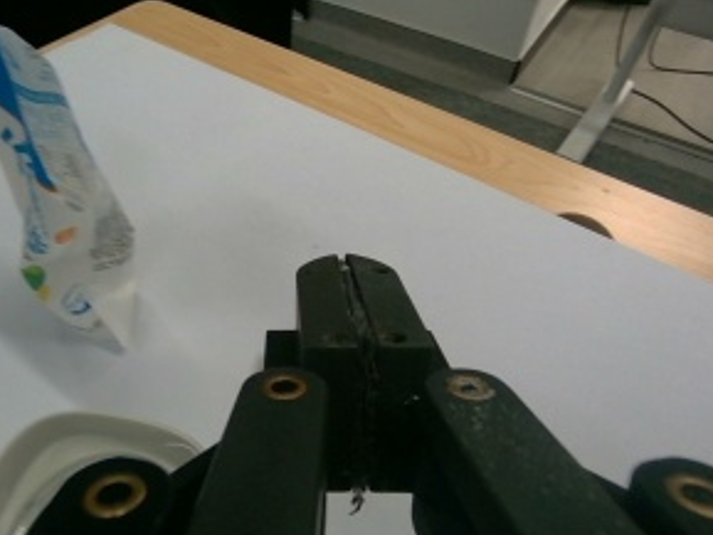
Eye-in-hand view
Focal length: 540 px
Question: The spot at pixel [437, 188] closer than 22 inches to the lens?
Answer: Yes

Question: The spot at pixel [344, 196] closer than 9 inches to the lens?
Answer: No

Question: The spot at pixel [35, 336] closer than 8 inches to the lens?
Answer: No

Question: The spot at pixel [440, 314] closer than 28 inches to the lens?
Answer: Yes

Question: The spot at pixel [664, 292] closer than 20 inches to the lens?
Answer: Yes

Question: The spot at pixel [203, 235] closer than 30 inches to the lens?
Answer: Yes

